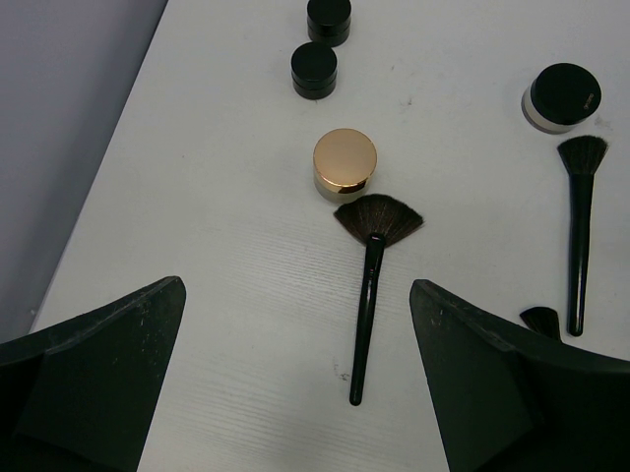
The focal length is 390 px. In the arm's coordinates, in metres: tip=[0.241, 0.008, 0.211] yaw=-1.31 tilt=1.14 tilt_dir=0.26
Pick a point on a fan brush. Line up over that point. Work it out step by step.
Fan brush: at (366, 295)
Spot straight below the gripper: (307, 319)
Offset right in the image ≈ 0.052 m
Offset up in the image ≈ 0.020 m
Image right, in the arm's axes = (cos(yaw), sin(yaw)) = (cos(-1.31), sin(-1.31)) = (0.258, -0.966)
Image up, in the arm's axes = (-sin(yaw), cos(yaw)) = (0.966, 0.258)
Move = offset right × image right + offset up × image up = 0.052 × (0.258, -0.966) + 0.020 × (0.966, 0.258) = (0.033, -0.045) m
New position = tip + move = (0.241, 0.008) + (0.033, -0.045) = (0.274, -0.037) m
Length of the move = √(0.033² + (-0.045)²) = 0.056 m
Lined up to begin with (within 0.02 m)? 0.056 ≥ 0.02, so no
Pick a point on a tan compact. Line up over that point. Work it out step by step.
Tan compact: at (346, 162)
Spot straight below the gripper: (307, 319)
Offset right in the image ≈ 0.033 m
Offset up in the image ≈ 0.128 m
Image right, in the arm's axes = (cos(yaw), sin(yaw)) = (cos(-1.31), sin(-1.31)) = (0.258, -0.966)
Image up, in the arm's axes = (-sin(yaw), cos(yaw)) = (0.966, 0.258)
Move = offset right × image right + offset up × image up = 0.033 × (0.258, -0.966) + 0.128 × (0.966, 0.258) = (0.132, 0.001) m
New position = tip + move = (0.241, 0.008) + (0.132, 0.001) = (0.373, 0.009) m
Length of the move = √(0.132² + 0.001²) = 0.132 m
Lined up to begin with (within 0.02 m)? 0.132 ≥ 0.02, so no
